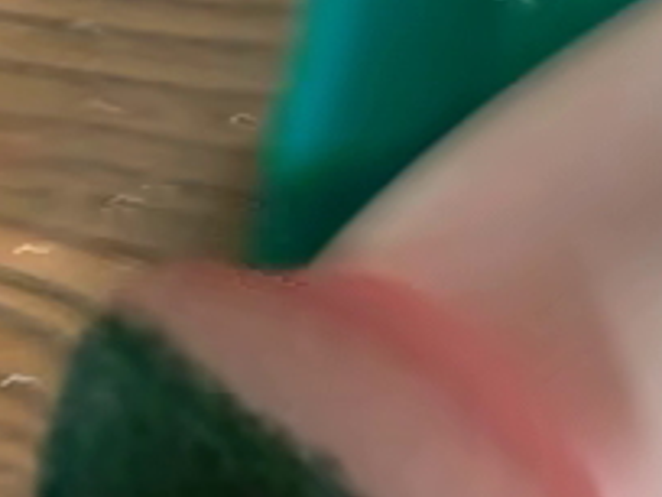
Where along the depth axis is the surface at (631, 401), counting from the camera (millimeters)? Return JSON. Answer: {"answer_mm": 114}
Any idea how far the surface at (527, 355) is from the surface at (274, 14) (millimeters)? Return JSON. Answer: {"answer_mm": 43}
What distance separates the surface at (319, 112) from the camera (millimeters)? Return JSON. Answer: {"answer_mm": 113}
The surface at (274, 14): less than 70 millimeters from camera? Return JSON. Answer: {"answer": false}
